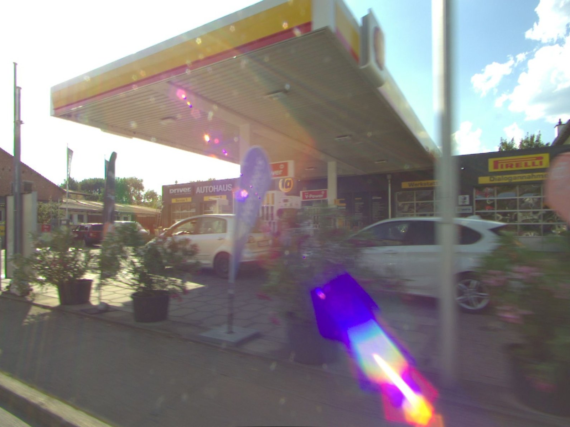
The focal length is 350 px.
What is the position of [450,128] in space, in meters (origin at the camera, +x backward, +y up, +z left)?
(-2.82, 0.65, -1.31)

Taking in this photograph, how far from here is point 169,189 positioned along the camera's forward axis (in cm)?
3144

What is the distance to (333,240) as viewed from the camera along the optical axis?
3031mm

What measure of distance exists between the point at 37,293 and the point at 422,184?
63.6 ft

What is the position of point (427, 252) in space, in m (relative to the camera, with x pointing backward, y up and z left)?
(-6.15, -0.65, -2.48)

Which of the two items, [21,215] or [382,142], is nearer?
[21,215]

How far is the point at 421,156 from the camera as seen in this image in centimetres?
1775

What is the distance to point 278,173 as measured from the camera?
35.6 ft

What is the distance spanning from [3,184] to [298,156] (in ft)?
134

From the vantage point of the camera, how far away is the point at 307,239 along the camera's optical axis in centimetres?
305

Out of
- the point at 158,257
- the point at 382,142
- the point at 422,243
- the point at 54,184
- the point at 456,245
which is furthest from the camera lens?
the point at 54,184

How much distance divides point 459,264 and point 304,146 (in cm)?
1250

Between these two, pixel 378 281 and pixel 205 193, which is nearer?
pixel 378 281

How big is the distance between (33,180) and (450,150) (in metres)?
53.2

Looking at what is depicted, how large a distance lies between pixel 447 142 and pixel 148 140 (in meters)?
12.9

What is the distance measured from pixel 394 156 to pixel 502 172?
6.26m

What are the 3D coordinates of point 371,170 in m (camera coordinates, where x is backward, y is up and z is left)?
(-21.44, 2.48, -5.26)

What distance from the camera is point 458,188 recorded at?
276 centimetres

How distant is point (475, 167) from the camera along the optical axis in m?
19.4

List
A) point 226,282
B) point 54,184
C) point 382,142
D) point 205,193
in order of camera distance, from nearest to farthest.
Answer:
point 226,282, point 382,142, point 205,193, point 54,184

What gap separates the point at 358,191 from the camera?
22.7 metres

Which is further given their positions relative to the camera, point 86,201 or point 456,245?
point 86,201

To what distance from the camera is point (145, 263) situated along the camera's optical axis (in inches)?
184
